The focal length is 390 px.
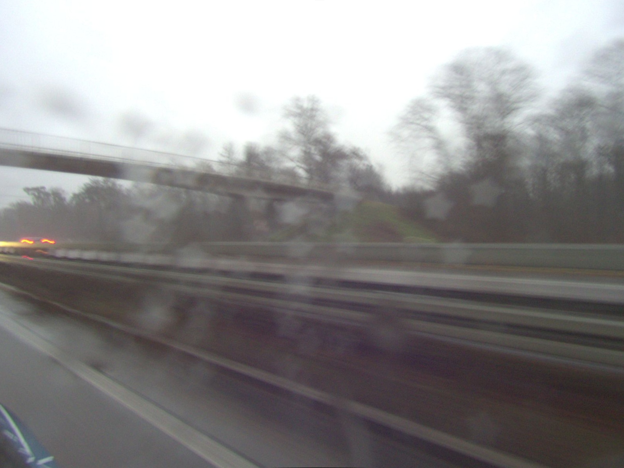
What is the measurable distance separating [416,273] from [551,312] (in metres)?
1.35

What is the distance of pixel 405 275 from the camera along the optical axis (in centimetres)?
402

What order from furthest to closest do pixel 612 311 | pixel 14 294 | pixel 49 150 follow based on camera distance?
pixel 49 150 > pixel 14 294 > pixel 612 311

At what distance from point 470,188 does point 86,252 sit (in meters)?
34.4

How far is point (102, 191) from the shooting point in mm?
4277

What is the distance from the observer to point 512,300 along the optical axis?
146 inches

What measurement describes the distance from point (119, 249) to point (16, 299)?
3.64 m

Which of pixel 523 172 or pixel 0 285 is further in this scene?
pixel 523 172

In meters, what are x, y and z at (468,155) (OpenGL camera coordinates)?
(15.48, 7.54, -38.03)

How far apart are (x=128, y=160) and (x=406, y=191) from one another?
27875 mm

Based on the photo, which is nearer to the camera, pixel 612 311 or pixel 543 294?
pixel 612 311

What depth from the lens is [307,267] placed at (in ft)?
15.9

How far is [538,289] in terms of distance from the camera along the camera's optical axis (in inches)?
137

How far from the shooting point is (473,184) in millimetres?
36713

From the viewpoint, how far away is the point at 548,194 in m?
41.5

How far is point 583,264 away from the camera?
114 inches

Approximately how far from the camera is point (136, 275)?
780 centimetres

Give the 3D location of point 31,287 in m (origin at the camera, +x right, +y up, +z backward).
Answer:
(-7.35, -1.37, -10.43)

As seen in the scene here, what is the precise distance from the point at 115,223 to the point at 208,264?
339cm

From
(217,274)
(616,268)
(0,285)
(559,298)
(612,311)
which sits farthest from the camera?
(0,285)

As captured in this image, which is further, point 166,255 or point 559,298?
point 166,255

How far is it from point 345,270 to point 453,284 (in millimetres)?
1212

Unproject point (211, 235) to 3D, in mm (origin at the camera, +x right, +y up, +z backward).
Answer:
(-1693, -24, -6599)
